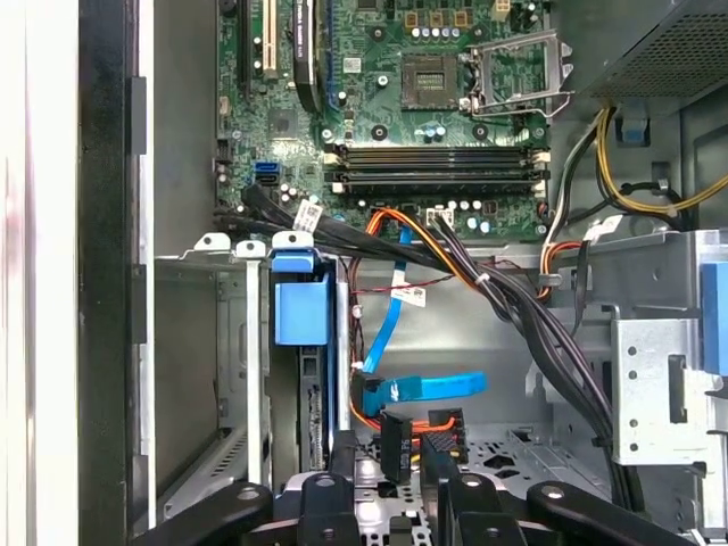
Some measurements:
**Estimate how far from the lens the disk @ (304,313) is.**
In this image, the depth of the disk @ (304,313) is roughly 19.0 centimetres.

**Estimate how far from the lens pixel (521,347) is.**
In this image, the depth of pixel (521,347) is roughly 34.6 centimetres.

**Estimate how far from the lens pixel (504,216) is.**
In this image, the depth of pixel (504,216) is roughly 33.1 centimetres.

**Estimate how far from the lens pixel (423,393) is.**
In this image, the depth of pixel (423,393) is roughly 16.2 centimetres.

